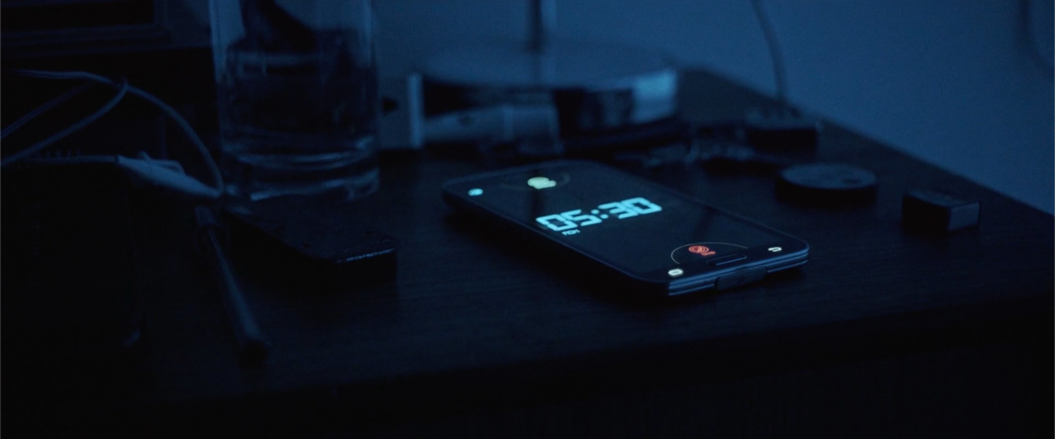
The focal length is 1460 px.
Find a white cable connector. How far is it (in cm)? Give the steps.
Position in the image: (167, 176)
Opposite edges: (117, 159), (221, 195)
Size in pixels = √((221 − 117)² + (195 − 159)²) = 110 px
True size ≈ 4.6 cm
Depth = focal length × true size ÷ size in pixels = 1460 × 4.6 ÷ 110 = 61.1 cm
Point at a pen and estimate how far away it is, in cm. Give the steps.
Position in the image: (230, 291)
Opposite edges: (198, 205), (258, 362)
Size in pixels = √((258 − 198)² + (362 − 205)²) = 168 px
True size ≈ 5.9 cm
Depth = focal length × true size ÷ size in pixels = 1460 × 5.9 ÷ 168 = 51.3 cm
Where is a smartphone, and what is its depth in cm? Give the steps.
Position in the image: (627, 227)
Opposite edges: (446, 182), (804, 262)
Size in pixels = √((804 − 446)² + (262 − 182)²) = 367 px
True size ≈ 14.6 cm
Depth = focal length × true size ÷ size in pixels = 1460 × 14.6 ÷ 367 = 58.1 cm
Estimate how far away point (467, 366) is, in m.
0.489
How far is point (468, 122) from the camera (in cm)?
76.6
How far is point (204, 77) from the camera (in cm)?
68.7
